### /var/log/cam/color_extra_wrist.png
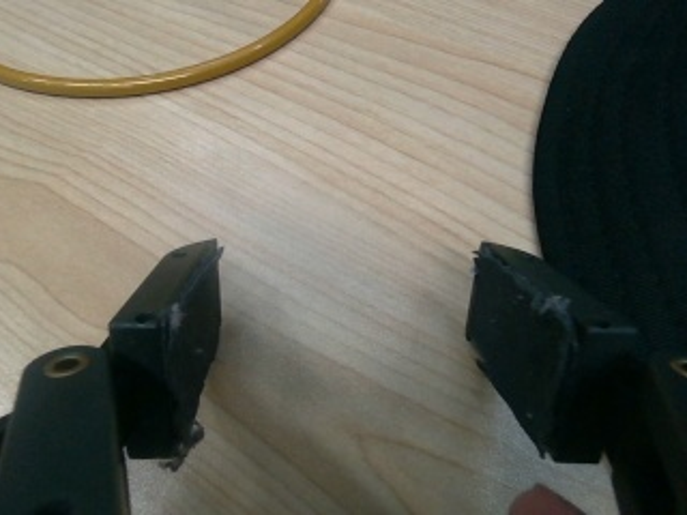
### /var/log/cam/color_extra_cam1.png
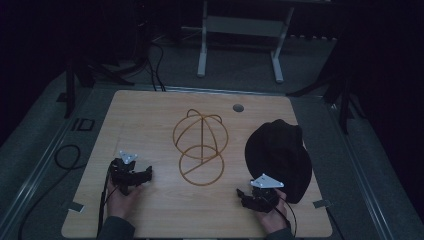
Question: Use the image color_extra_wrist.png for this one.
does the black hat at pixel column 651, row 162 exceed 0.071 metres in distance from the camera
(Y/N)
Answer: Y.

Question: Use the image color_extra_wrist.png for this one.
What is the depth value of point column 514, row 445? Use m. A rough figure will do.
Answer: 0.10

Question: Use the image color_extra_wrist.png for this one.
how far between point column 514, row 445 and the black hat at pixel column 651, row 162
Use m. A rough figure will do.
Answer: 0.09

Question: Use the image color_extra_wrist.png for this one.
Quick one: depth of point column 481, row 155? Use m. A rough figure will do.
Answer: 0.15

